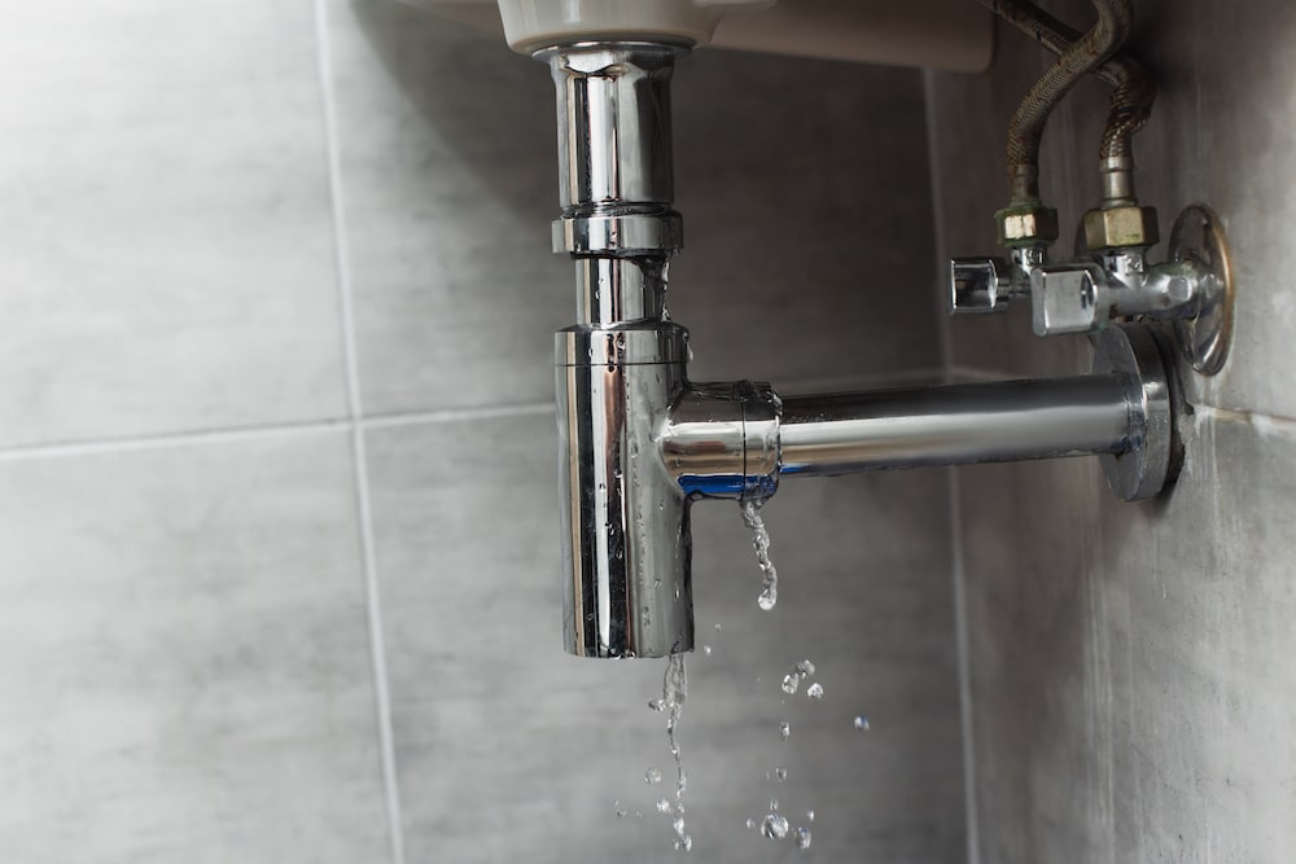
[request] The brass nut at pixel [1120, 227]: how long?
[reply] 2.6 centimeters
[request] Estimate the actual length of the chrome wall flange at pixel [1143, 408].
A: 25.9 centimeters
B: 13.0 centimeters
C: 6.6 centimeters
D: 3.3 centimeters
[reply] C
